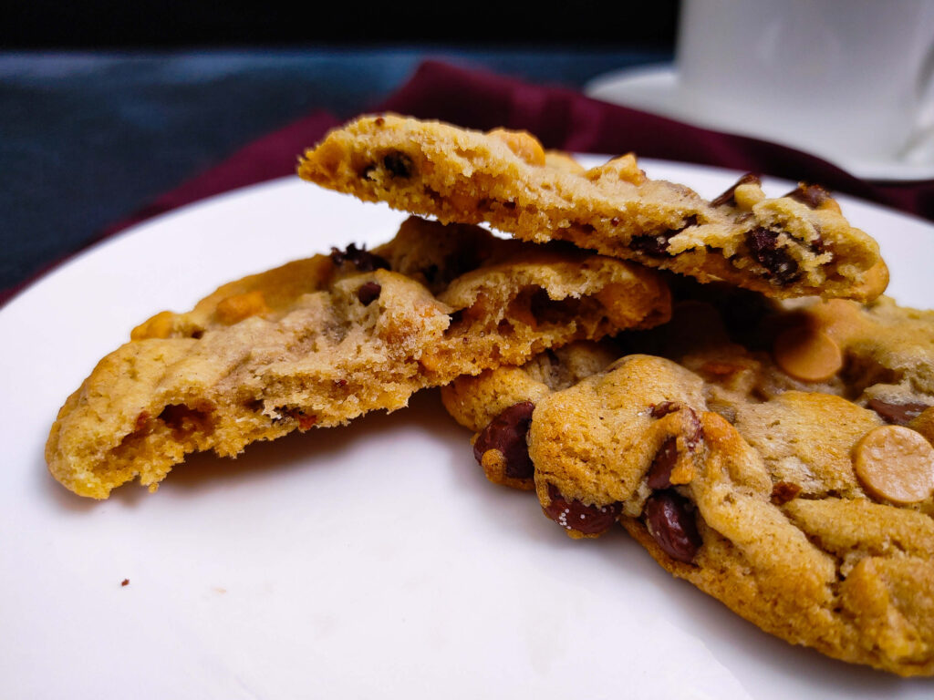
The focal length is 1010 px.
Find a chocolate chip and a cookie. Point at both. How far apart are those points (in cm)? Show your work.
Chocolate chip: pixel (509, 439), depth ≈ 12.9 cm
Cookie: pixel (336, 344), depth ≈ 13.5 cm
Difference across the image ≈ 2.6 cm
Depth difference = 13.5 − 12.9 = 0.6 cm
Distance = √(difference across the image² + depth difference²) = √(2.6² + 0.6²) = 2.7 cm
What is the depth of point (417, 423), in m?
0.144
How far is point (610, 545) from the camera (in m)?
0.126
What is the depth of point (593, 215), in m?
0.130
